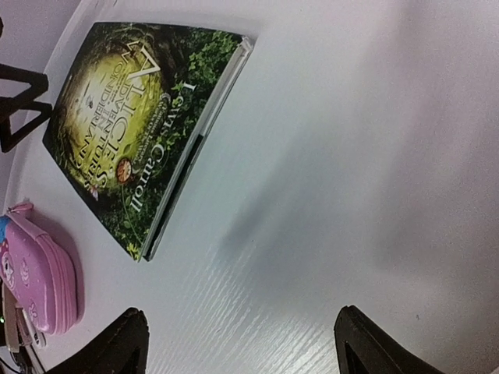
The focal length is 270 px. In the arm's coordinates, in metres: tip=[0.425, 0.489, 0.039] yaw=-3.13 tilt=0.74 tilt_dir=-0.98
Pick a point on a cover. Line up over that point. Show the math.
Cover: pixel (123, 130)
Spot straight below the gripper: (280, 299)
Error right in the image ≈ -0.105 m
Error up in the image ≈ 0.100 m
Image right, in the arm's axes = (cos(yaw), sin(yaw)) = (cos(-3.13), sin(-3.13)) = (-1.000, -0.012)
Image up, in the arm's axes = (-sin(yaw), cos(yaw)) = (0.012, -1.000)
Move = error right × image right + error up × image up = -0.105 × (-1.000, -0.012) + 0.100 × (0.012, -1.000) = (0.106, -0.099) m
Target = tip + move = (0.425, 0.489) + (0.106, -0.099) = (0.531, 0.390) m
Distance to move = √(0.106² + (-0.099)²) = 0.145 m
Lined up before the move (within 0.02 m)? 0.145 ≥ 0.02, so no
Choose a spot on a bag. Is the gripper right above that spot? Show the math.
Bag: pixel (39, 274)
Spot straight below the gripper: (280, 299)
Error right in the image ≈ -0.206 m
Error up in the image ≈ -0.014 m (measured parallel to the ground, though from here the point appears above the landing spot)
Image right, in the arm's axes = (cos(yaw), sin(yaw)) = (cos(-3.13), sin(-3.13)) = (-1.000, -0.012)
Image up, in the arm's axes = (-sin(yaw), cos(yaw)) = (0.012, -1.000)
Move = error right × image right + error up × image up = -0.206 × (-1.000, -0.012) + (-0.014) × (0.012, -1.000) = (0.206, 0.016) m
Target = tip + move = (0.425, 0.489) + (0.206, 0.016) = (0.631, 0.505) m
Distance to move = √(0.206² + 0.016²) = 0.207 m
Lined up (within 0.02 m)? 0.207 ≥ 0.02, so no
